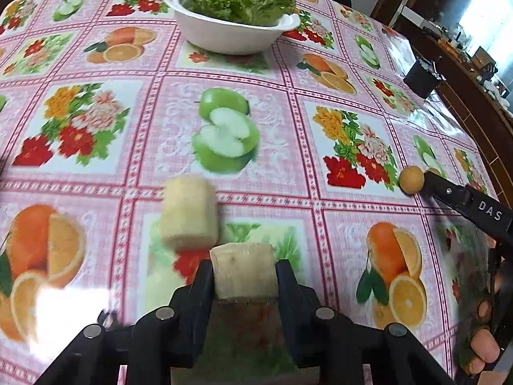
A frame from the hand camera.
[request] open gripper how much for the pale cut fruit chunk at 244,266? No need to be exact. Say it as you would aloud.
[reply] twenty-eight millimetres
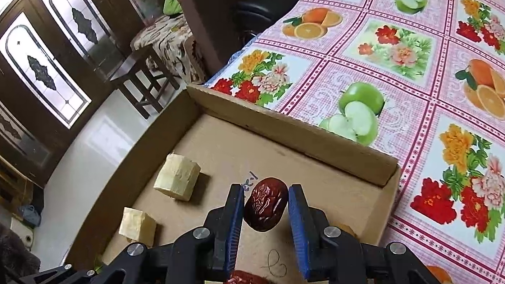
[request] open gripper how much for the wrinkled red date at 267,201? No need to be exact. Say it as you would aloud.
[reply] twenty millimetres
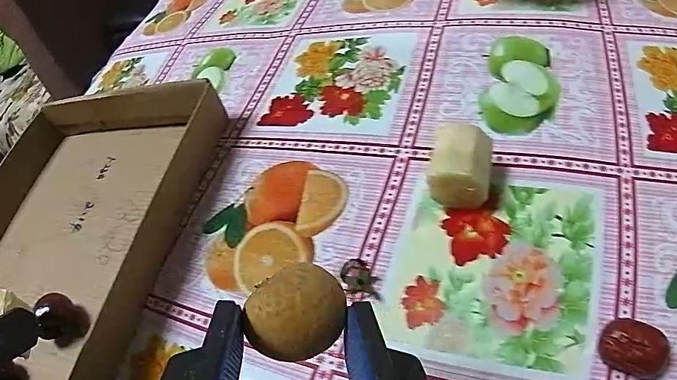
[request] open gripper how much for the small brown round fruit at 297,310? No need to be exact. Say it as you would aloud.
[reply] twenty-eight millimetres
